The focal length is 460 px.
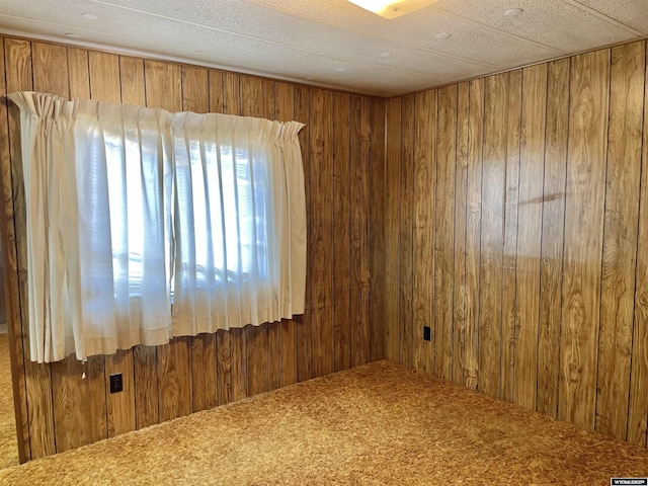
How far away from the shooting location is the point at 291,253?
11.4 ft

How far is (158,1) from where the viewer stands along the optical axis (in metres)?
2.04

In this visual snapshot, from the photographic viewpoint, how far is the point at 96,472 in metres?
2.48

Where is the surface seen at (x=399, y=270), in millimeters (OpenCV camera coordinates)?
(672, 248, 4105)

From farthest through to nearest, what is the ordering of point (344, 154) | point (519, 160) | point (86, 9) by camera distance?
point (344, 154) > point (519, 160) > point (86, 9)

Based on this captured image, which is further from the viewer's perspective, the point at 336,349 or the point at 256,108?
the point at 336,349

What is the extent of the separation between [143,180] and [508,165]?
7.99 feet

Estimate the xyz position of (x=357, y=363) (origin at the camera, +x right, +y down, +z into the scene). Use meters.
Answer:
(0.30, 1.08, 4.10)

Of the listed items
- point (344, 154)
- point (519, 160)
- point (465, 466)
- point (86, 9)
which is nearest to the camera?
point (86, 9)

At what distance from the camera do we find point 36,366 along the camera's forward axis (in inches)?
102

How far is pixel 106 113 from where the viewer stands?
2639 mm

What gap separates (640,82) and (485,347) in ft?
6.51

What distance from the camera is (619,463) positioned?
2518 millimetres

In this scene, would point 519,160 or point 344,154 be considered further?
point 344,154

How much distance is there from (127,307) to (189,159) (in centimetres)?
99

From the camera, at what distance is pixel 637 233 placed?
262cm

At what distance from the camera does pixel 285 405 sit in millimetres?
3301

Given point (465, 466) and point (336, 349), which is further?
point (336, 349)

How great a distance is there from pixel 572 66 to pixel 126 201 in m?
2.84

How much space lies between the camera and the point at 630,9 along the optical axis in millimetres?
2127

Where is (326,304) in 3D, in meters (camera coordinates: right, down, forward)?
(0.02, 0.51, 3.85)

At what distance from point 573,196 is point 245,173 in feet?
7.02

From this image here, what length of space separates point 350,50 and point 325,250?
161cm
